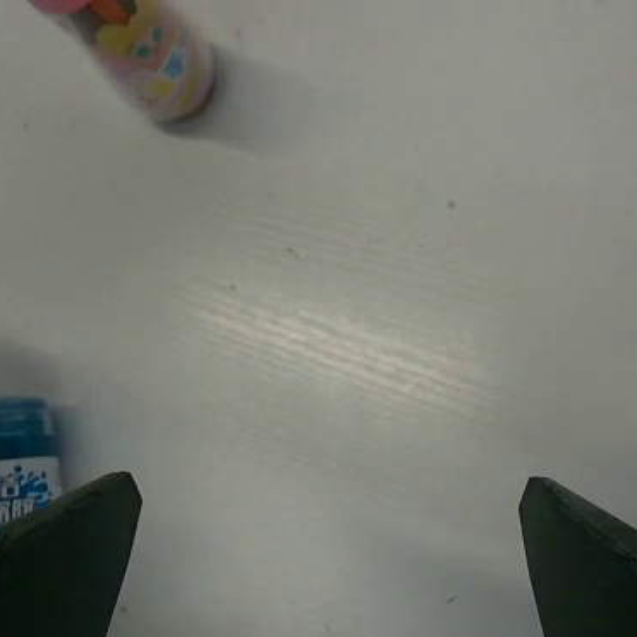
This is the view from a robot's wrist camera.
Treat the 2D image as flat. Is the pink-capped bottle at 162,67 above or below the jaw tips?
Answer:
Above.
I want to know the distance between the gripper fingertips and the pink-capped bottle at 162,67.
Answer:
9.3 in.
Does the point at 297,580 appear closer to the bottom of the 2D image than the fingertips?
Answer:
Yes.
